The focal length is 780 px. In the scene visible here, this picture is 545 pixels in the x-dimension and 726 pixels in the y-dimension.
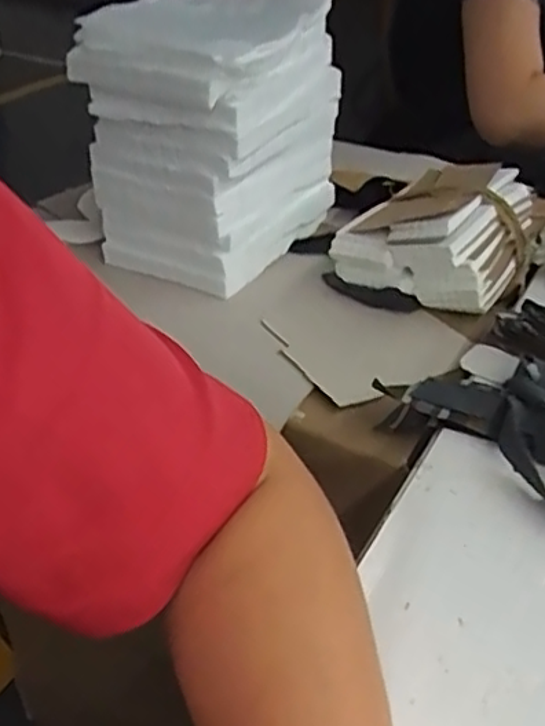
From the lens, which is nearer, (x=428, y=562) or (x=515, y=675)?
(x=515, y=675)

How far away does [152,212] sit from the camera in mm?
613

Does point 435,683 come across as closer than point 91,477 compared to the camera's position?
No

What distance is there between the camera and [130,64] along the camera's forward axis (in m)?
0.54

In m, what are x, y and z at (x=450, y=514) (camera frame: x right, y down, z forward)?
(0.097, 0.082, 0.414)

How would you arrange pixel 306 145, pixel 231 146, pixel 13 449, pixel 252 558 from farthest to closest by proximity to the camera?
pixel 306 145
pixel 231 146
pixel 252 558
pixel 13 449

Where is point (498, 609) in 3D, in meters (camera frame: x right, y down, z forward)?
(0.108, 0.117, 0.359)

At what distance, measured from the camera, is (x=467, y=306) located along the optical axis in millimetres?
584

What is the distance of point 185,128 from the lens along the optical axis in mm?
578

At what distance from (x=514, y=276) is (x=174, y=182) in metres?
0.28

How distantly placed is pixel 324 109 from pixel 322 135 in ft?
0.08

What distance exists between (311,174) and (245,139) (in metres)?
0.12

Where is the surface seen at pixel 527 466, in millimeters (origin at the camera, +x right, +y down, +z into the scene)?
(142, 57, 422)

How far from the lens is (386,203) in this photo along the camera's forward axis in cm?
67.8

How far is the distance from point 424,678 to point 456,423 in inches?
6.71

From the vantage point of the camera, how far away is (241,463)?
11.48 inches

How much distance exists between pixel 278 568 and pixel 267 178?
411 millimetres

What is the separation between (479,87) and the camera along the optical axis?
1206mm

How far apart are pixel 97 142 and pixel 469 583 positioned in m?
0.44

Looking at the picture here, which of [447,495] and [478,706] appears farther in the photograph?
[447,495]

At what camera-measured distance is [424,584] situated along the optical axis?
1.214 ft

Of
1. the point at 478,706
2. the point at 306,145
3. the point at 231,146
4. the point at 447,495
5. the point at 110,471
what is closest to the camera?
the point at 110,471

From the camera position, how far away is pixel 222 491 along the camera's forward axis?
284mm
